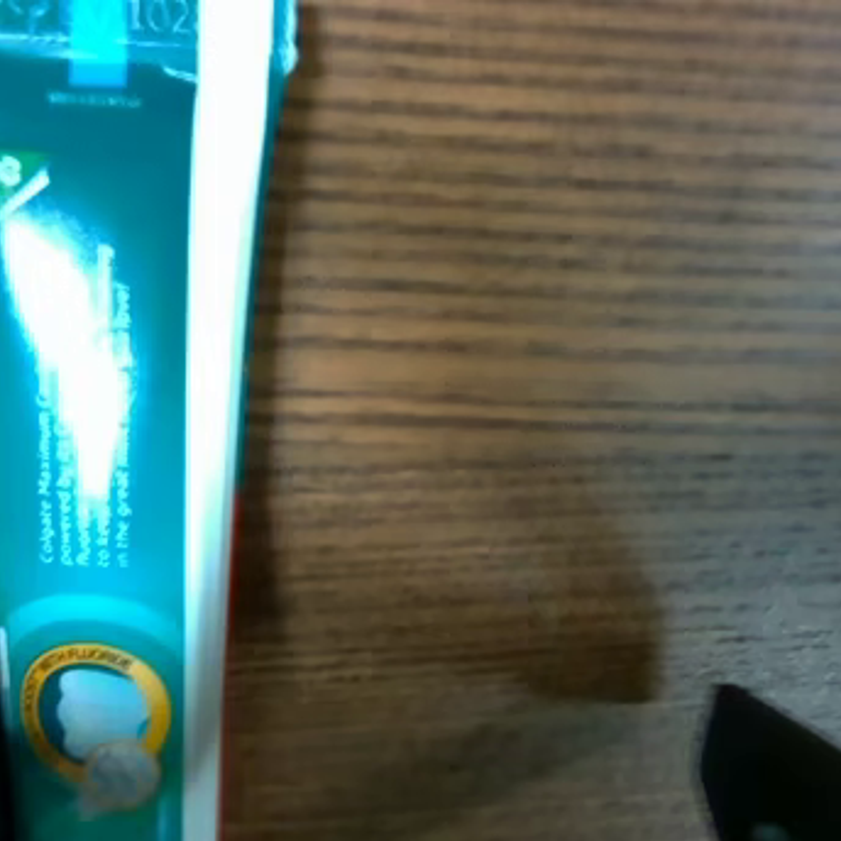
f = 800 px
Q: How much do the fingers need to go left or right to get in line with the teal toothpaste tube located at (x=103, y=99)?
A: About 2.1 centimeters to the left, I think.
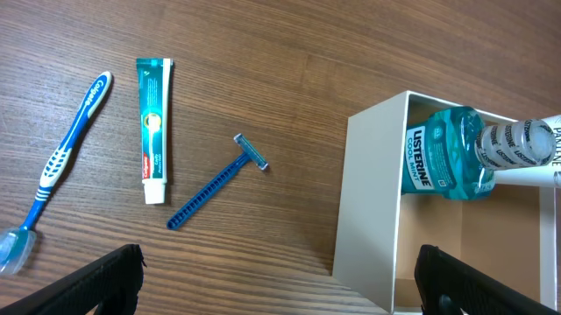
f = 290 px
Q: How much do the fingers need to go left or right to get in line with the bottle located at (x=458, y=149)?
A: About 13.7 centimeters to the right, I think.
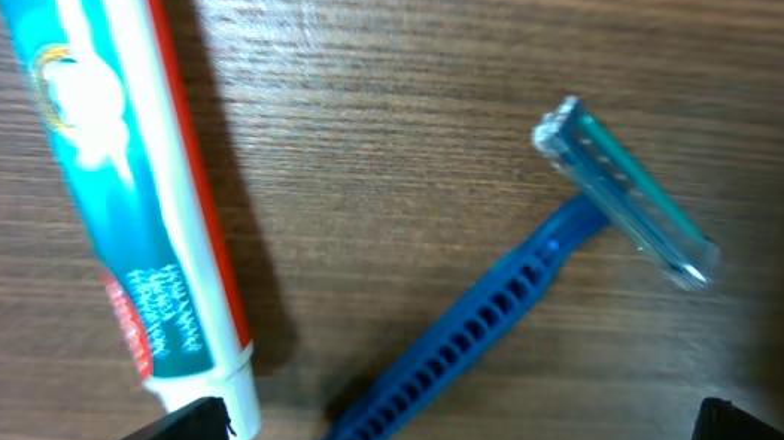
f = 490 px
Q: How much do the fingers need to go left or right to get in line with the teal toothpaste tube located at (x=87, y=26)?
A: About 6.0 centimeters to the left, I think.
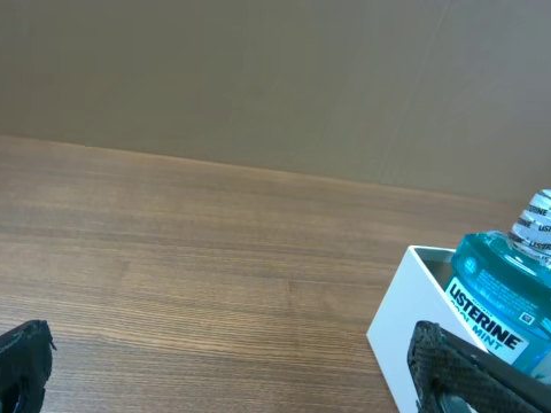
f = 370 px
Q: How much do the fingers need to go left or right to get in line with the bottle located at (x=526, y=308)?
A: About 17.2 centimeters to the right, I think.
